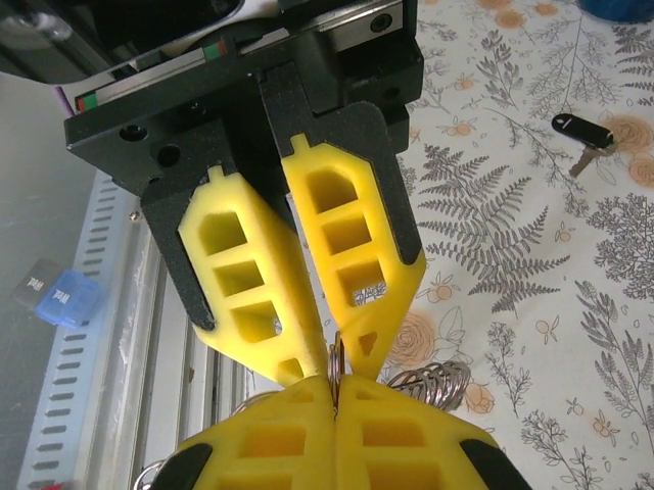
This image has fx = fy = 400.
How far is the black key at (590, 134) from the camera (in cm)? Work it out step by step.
Actual size ~ 5.1 cm
Opposite edges: (552, 119), (613, 144)
Size in pixels = sqrt((613 - 552)**2 + (144 - 119)**2) = 66 px
Depth = focal length * actual size / size in pixels = 400 * 5.1 / 66 = 30.9 cm
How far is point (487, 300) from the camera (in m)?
0.28
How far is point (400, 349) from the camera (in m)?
0.27
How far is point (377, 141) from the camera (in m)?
0.10
